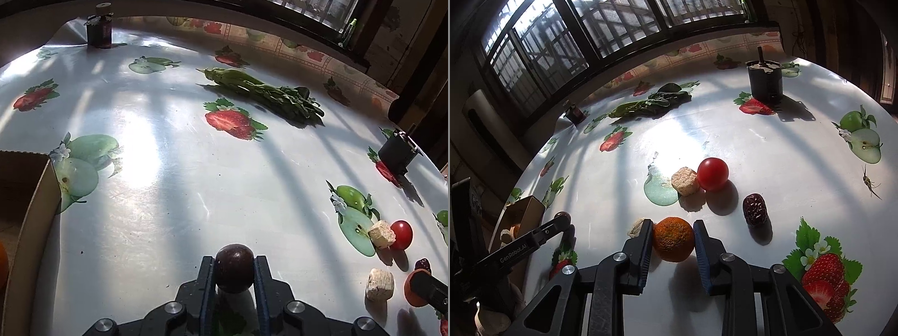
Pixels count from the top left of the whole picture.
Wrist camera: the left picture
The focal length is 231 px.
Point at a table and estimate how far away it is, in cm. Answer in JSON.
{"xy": [168, 189], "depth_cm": 16.3}
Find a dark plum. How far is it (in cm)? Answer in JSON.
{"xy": [234, 267], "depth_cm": 11.3}
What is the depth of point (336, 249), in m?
0.177
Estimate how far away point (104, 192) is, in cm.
14.5
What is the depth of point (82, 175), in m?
0.147
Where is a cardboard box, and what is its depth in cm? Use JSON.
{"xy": [36, 219], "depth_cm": 9.1}
